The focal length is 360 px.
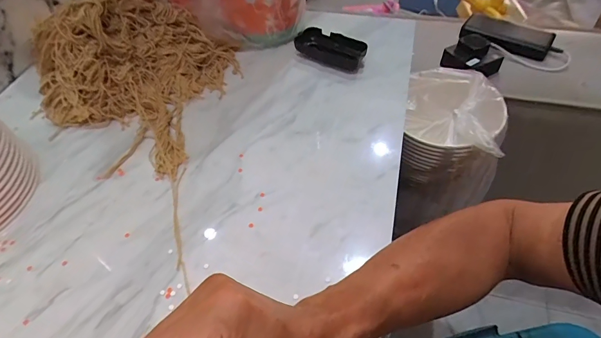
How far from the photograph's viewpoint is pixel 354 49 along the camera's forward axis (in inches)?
21.63

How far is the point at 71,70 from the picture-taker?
0.49 m

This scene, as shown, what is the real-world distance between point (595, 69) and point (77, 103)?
84.8 cm

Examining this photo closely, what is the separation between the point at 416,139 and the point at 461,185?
109 mm

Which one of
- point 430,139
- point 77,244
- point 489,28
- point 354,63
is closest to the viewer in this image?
point 77,244

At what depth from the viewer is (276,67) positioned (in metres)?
0.57

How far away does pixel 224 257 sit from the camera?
1.234ft

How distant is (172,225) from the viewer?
40.1 centimetres

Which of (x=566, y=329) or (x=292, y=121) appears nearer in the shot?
(x=292, y=121)

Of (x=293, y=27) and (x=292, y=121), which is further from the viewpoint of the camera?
(x=293, y=27)

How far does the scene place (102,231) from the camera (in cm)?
40.2

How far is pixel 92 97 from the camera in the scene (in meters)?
0.50

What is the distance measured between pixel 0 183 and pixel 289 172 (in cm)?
31.3

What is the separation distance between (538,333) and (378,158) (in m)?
0.43

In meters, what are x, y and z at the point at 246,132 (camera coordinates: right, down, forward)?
(-0.072, -0.049, 0.486)

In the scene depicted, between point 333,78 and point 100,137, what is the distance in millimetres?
334

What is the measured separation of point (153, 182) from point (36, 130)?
0.674 feet

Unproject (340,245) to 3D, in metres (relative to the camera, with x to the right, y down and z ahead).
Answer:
(0.041, 0.081, 0.382)

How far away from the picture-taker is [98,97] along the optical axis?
496mm

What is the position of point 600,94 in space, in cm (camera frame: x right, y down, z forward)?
(51.1, -12.7, 62.1)

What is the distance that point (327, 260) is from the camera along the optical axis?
372 mm

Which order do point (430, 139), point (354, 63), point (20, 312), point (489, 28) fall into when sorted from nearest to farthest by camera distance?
point (20, 312)
point (430, 139)
point (354, 63)
point (489, 28)
